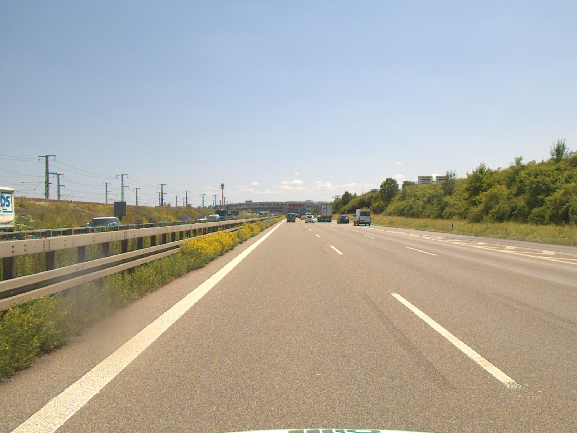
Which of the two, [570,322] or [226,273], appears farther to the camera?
[226,273]

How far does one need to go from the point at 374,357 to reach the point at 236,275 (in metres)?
8.31

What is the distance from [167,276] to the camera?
12.8m

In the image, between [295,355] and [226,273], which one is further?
[226,273]

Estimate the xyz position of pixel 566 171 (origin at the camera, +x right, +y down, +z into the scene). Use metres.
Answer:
(23.78, -3.68, 49.17)

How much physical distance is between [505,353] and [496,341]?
66 centimetres

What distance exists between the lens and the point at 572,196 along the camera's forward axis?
149ft

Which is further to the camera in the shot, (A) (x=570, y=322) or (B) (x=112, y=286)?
(B) (x=112, y=286)

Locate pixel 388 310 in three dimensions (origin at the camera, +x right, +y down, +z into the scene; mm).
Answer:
(1591, 1417, 9184)

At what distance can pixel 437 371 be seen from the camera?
18.5ft

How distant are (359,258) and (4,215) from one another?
1061 inches

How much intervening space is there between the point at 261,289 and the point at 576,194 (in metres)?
42.0

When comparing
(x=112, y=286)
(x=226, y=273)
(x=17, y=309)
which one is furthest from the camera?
(x=226, y=273)

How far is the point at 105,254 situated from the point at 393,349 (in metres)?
6.33

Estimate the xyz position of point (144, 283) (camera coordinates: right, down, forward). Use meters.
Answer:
(-2.78, 1.23, 11.33)

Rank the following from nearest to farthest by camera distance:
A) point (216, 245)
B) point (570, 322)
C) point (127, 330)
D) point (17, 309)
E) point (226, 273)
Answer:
point (17, 309), point (127, 330), point (570, 322), point (226, 273), point (216, 245)

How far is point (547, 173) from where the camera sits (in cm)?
5253

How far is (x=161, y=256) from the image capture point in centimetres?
1424

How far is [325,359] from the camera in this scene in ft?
20.2

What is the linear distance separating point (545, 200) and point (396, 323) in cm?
4589

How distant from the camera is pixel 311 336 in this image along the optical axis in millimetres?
7222

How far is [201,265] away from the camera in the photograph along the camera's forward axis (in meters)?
16.6

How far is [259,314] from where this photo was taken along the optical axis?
887 centimetres
